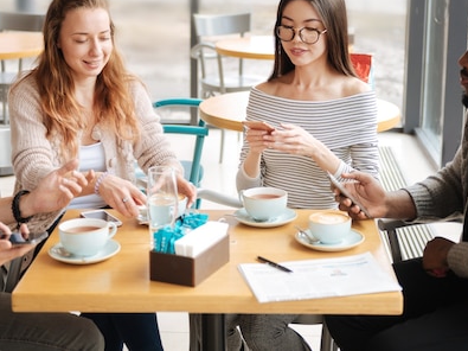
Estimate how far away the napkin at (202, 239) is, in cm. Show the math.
Edge pixels: (176, 255), (225, 222)
Physical span across the view ≈ 12.4 cm
Apparent span = sqrt((225 - 176)^2 + (255 - 222)^2) = 59 px
Focal length ≈ 820 px
Depth = focal length * physical span / apparent span = 820 * 12.4 / 59 = 172.3 cm
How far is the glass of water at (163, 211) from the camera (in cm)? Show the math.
Edge pixels: (152, 166), (152, 246)
Physical span across the view ≈ 17.7 cm
Apparent span = 246 - 166 = 80 px
Depth = focal length * physical span / apparent span = 820 * 17.7 / 80 = 181.4 cm
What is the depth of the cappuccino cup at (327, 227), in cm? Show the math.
Edge pixels: (308, 227), (351, 227)
Physical span across the view ≈ 9.8 cm
Apparent span = 351 - 308 = 43 px
Depth = focal length * physical span / apparent span = 820 * 9.8 / 43 = 186.9 cm
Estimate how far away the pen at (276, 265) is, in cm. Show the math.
Edge pixels: (256, 257), (292, 272)
Physical span across the view ≈ 8.3 cm
Apparent span = sqrt((292 - 256)^2 + (272 - 257)^2) = 39 px
Depth = focal length * physical span / apparent span = 820 * 8.3 / 39 = 174.5 cm
